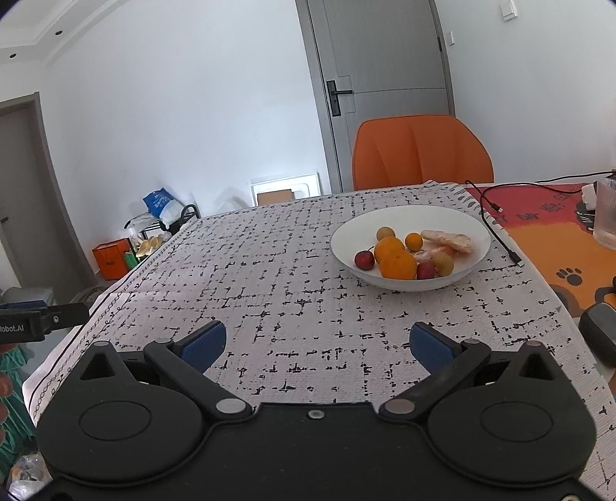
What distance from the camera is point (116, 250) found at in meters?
2.06

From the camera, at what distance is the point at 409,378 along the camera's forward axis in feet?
0.69

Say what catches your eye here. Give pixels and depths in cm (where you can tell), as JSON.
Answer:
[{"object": "patterned tablecloth", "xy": [293, 277], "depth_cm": 37.9}, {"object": "clear glass", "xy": [606, 214]}, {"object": "red cherry", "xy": [364, 260], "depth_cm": 34.5}, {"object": "black cable", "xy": [514, 256]}, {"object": "red-orange mat", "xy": [547, 231], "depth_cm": 36.3}, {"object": "white bowl", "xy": [474, 227], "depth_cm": 34.0}]

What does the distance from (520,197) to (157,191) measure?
218.5 centimetres

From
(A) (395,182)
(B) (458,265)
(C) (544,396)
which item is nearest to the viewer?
(C) (544,396)

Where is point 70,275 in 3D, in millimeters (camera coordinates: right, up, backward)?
(-2349, -198, -1992)

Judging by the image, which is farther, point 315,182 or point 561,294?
point 315,182

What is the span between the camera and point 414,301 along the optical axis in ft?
0.96

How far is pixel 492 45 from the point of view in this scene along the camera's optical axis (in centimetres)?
84.7

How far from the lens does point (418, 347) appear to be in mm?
111

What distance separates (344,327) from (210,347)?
0.611 feet

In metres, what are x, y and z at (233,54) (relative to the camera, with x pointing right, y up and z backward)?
(-0.540, 1.297, -1.485)

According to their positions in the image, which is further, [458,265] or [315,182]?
[315,182]

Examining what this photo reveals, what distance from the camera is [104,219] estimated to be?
2.11 m

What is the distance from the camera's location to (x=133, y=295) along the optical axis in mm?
406

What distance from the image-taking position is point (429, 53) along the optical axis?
1.38m

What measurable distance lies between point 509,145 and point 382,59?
950 mm

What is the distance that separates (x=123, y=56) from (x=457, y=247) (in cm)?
252.8
